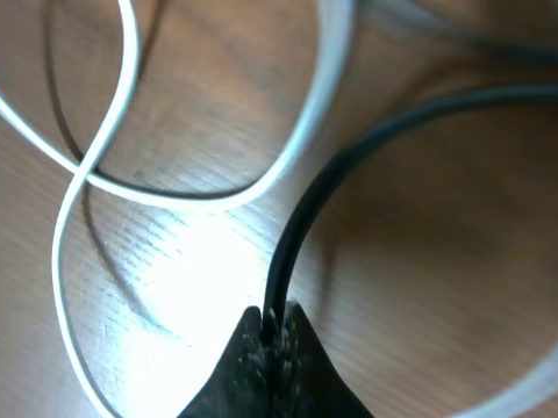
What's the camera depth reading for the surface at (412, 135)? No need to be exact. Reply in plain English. Relative to the camera, the surface at (412, 135) sits at a depth of 4in.
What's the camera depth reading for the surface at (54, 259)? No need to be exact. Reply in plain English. Relative to the camera, the surface at (54, 259) sits at a depth of 5in.
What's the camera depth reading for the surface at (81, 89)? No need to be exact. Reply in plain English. Relative to the camera, the surface at (81, 89) sits at a depth of 5in.
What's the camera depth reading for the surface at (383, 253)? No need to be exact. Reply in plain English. Relative to the camera, the surface at (383, 253) sits at a depth of 5in.
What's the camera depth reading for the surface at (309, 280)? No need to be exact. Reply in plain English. Relative to the camera, the surface at (309, 280) sits at a depth of 5in.
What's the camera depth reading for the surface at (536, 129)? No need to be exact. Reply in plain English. Relative to the camera, the surface at (536, 129) sits at a depth of 4in.
